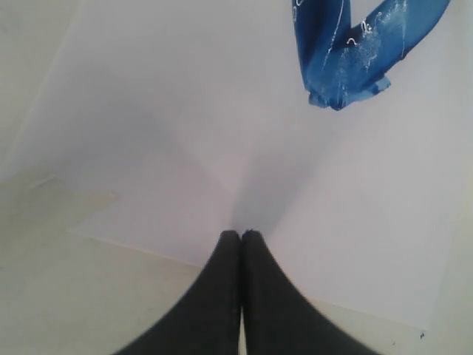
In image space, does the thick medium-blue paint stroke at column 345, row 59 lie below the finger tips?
No.
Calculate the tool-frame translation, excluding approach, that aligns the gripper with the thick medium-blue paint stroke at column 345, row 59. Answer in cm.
Right by 4.5 centimeters, up by 5.8 centimeters.
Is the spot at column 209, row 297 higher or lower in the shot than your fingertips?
Lower.
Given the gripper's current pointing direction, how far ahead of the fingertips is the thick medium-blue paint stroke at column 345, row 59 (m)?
0.060 meters.
